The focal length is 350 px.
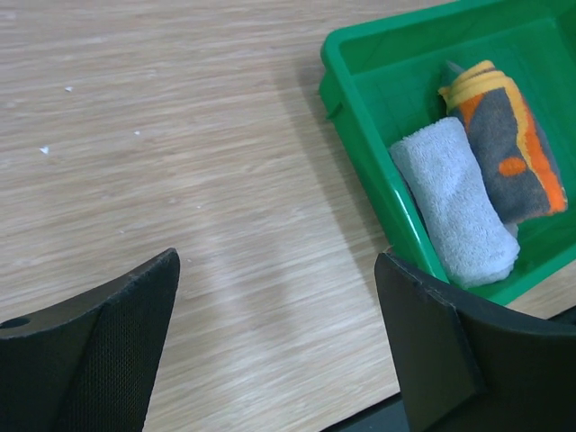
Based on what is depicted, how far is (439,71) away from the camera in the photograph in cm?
36.8

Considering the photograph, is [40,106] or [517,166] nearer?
[40,106]

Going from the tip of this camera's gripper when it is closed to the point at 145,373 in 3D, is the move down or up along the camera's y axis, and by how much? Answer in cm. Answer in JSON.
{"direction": "down", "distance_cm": 3.1}

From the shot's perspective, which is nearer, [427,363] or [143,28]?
[427,363]

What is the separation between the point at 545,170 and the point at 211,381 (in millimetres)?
314

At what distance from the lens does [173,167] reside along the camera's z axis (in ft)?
0.922

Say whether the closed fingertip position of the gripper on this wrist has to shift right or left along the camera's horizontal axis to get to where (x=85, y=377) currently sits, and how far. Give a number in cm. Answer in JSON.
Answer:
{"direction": "left", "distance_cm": 4.2}

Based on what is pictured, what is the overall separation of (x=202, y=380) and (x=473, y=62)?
0.413 m

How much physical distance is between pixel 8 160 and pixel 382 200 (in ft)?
0.929

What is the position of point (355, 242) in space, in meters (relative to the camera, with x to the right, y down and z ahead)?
(0.058, 0.021, 0.309)

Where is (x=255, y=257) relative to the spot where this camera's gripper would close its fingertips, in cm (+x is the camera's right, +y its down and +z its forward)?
(-2.4, 1.4, 13.5)

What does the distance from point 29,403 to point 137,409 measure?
0.161 feet

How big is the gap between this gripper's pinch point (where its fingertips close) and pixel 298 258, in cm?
14.5

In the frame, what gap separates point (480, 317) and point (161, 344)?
0.341ft

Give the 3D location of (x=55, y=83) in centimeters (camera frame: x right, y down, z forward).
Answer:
(-18.1, -10.4, 27.0)

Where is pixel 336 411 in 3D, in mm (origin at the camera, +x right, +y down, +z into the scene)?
(37, 153, 278)

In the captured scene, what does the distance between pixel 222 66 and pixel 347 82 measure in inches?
4.55

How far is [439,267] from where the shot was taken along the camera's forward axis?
254 mm

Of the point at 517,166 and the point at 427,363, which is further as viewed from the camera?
the point at 517,166

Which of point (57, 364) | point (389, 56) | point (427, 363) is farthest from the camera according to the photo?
point (389, 56)

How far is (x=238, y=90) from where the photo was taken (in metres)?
0.308

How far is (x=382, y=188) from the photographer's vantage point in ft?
0.903

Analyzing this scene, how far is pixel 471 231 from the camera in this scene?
0.273 meters

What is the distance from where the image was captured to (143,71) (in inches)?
11.40

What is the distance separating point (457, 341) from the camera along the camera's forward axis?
82 mm

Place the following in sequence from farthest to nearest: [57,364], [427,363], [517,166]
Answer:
[517,166] > [427,363] > [57,364]

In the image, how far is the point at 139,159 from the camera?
0.276 meters
